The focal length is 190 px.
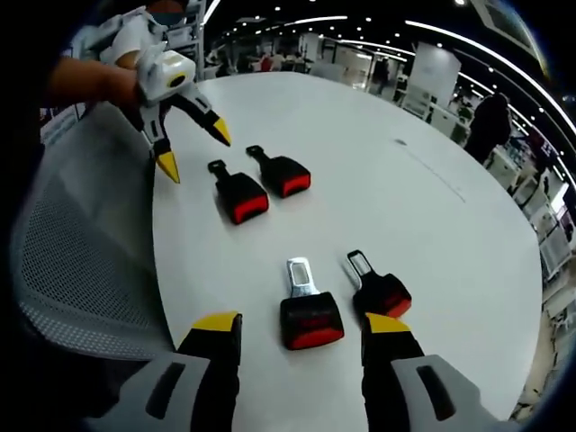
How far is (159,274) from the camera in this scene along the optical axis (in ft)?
0.58

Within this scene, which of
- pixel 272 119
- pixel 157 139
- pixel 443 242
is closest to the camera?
pixel 157 139

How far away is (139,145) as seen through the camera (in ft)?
0.94

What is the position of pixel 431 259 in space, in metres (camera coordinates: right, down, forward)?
(0.195, 0.052, 0.216)

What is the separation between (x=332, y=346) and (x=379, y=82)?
5123 mm

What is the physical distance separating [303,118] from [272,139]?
16.9 cm

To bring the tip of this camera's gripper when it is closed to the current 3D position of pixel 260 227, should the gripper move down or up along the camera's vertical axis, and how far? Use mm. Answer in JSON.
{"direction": "up", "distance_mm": 56}

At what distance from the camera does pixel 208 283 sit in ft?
0.59

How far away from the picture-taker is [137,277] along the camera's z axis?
170mm

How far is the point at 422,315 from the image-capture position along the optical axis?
166 millimetres

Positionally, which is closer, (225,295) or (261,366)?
(261,366)

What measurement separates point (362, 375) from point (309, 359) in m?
0.06

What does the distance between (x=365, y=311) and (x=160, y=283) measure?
0.22 m

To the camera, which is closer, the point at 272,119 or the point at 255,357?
the point at 255,357

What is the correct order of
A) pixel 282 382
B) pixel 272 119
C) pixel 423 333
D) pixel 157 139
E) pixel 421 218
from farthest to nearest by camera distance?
1. pixel 272 119
2. pixel 421 218
3. pixel 157 139
4. pixel 423 333
5. pixel 282 382

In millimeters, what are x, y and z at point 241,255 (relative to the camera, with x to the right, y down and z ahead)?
(-58, 36, 205)

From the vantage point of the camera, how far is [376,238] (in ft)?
0.76

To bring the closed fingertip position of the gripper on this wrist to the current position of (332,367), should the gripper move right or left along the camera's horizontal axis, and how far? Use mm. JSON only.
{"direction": "right", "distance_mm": 31}

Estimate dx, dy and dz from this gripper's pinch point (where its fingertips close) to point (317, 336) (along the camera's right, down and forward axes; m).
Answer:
(0.015, 0.032, 0.012)

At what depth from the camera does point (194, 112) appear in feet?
0.72

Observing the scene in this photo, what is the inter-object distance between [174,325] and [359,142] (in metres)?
0.49

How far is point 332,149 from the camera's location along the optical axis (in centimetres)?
37.1

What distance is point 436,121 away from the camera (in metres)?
1.86

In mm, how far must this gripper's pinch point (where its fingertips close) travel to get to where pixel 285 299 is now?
38

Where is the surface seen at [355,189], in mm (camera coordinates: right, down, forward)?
(100, -54, 293)

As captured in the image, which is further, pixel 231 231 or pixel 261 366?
pixel 231 231

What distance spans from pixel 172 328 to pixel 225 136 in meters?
0.26
